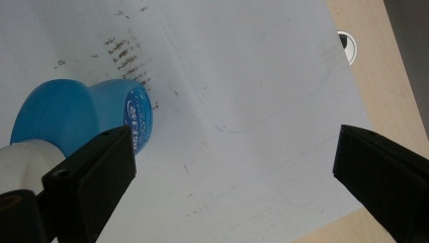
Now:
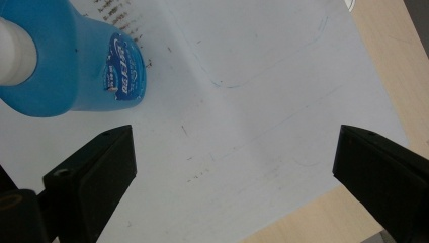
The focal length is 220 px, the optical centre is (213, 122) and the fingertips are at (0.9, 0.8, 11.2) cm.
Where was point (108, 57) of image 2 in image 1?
[123, 120]
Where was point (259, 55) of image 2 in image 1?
[262, 103]
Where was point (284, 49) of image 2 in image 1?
[286, 99]
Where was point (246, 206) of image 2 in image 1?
[240, 239]
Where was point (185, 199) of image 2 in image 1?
[183, 232]
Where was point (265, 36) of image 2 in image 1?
[269, 87]
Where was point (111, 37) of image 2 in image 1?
[125, 101]
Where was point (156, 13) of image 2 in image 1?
[165, 58]
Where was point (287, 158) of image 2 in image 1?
[281, 198]
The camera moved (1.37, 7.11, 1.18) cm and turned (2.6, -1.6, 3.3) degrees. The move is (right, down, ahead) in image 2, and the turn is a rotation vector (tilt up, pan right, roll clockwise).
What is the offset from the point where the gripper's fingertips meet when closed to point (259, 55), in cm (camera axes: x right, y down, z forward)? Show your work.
In image 1: (262, 103)
Lens distortion: small
With the camera's turn undone = (262, 103) rotated by (-2.6, 1.6, -3.3) degrees = (267, 110)
Shift in y = 110 − 55 = 55 px
Pixels from centre = 110 − 122 = -12 px
Depth = (focal length × move down − pixels from centre × move ahead) / shift = (220 × 7.11 − (-12) × 1.18) / 55 = (1564.2 − (-14.16)) / 55 = 1578.36 / 55 = 28.7 cm
Right of the camera = (x − centre x) × depth / focal length = (259 − 213) × 28.7 / 220 = 6.0 cm
Down from the camera = (y − centre y) × depth / focal length = (55 − 122) × 28.7 / 220 = -8.7 cm
From the fingertips = (right, down, depth) − fingertips = (6.0, -8.7, 28.7) − (0.9, 0.8, 11.2) = (5.1, -9.5, 17.5) cm
Between the fingers? no
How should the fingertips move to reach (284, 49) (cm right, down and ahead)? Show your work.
In image 1: (286, 99)
Lens distortion: small
With the camera's turn undone = (286, 99) rotated by (-2.6, 1.6, -3.3) degrees = (291, 105)
Shift in y = 105 − 49 = 56 px
Pixels from centre = 105 − 122 = -17 px
Depth = (focal length × move down − pixels from centre × move ahead) / shift = (220 × 7.11 − (-17) × 1.18) / 56 = (1564.2 − (-20.06)) / 56 = 1584.26 / 56 = 28.3 cm
Right of the camera = (x − centre x) × depth / focal length = (284 − 213) × 28.3 / 220 = 9.1 cm
Down from the camera = (y − centre y) × depth / focal length = (49 − 122) × 28.3 / 220 = -9.4 cm
From the fingertips = (right, down, depth) − fingertips = (9.1, -9.4, 28.3) − (0.9, 0.8, 11.2) = (8.2, -10.2, 17.1) cm
Between the fingers? no
